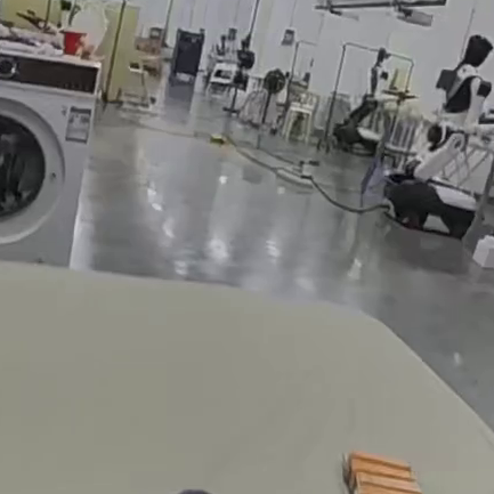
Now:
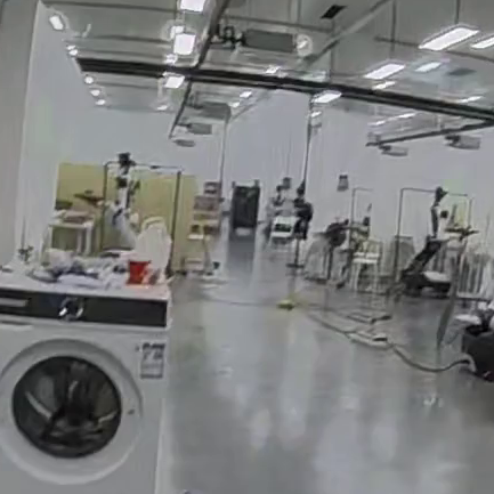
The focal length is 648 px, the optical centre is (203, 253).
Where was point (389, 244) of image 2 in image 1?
[326, 99]
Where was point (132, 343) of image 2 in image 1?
[61, 106]
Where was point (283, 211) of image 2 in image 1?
[225, 59]
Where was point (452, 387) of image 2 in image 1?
[371, 227]
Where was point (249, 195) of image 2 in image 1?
[193, 41]
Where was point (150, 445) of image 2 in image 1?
[69, 209]
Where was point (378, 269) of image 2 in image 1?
[312, 121]
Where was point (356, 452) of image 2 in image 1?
[269, 264]
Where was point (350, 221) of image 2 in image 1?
[291, 74]
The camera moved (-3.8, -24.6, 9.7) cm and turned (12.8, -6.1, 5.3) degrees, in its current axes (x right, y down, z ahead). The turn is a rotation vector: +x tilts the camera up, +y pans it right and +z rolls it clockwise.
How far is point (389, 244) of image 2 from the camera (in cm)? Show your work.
Same point in image 1: (326, 99)
Lens distortion: too large to triangulate
Depth ≈ 799.9 cm
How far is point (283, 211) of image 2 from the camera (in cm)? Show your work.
Same point in image 1: (225, 59)
Lens distortion: too large to triangulate
Depth ≈ 828.3 cm
